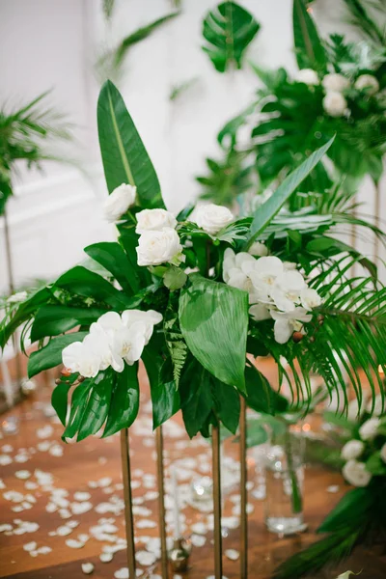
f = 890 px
Measure the straight-line distance from the green leaf at (124, 150) to the spot at (99, 482). I need it in meters. Leave out the unit.
Answer: 0.94
Check whether the distance from the camera to the white flower cluster at (111, 343) exceeds 1 metre.
Answer: yes
So how far is the thin metal rod at (242, 490) from the glass vessel at (285, 480)? I need it in meters. Leave out the unit.
Answer: 0.39
So how far away from us is the glass vessel in this picture? I need it in meters. Leave out the unit.
Answer: 1.92
Estimate the camera's range to the green leaf at (124, 150). I need it in meters. Leave out the unit.
Answer: 1.50
I'd like the distance from the camera to the spot at (159, 251). I need it in meters. Leave out the unit.
Answer: 1.33
At what distance from the camera does the thin metal rod at (242, 490) appear? I need it in meters. Leave out the unit.
Answer: 1.55
